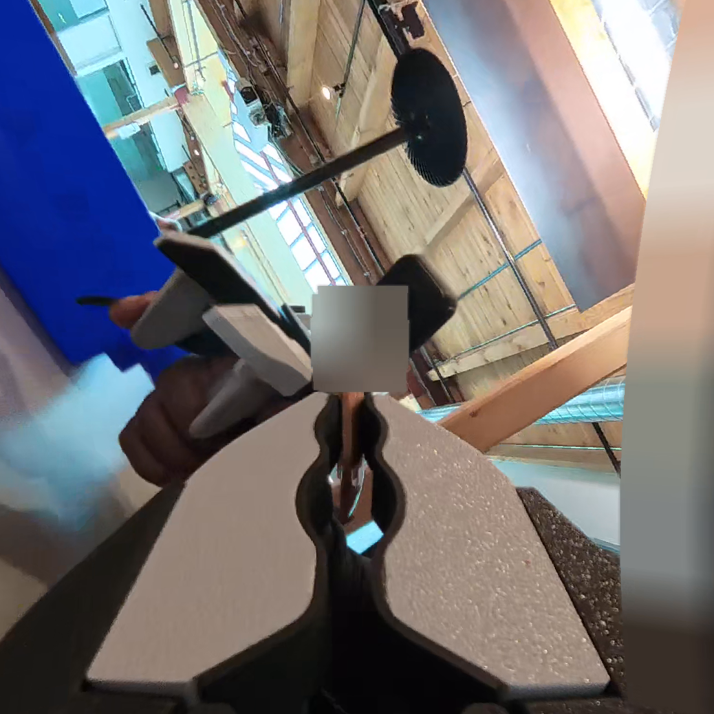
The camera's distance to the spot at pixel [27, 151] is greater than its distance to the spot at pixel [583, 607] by 28.4cm.
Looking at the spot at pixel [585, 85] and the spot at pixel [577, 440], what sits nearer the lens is the spot at pixel [585, 85].
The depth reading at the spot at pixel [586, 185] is 242.7cm.
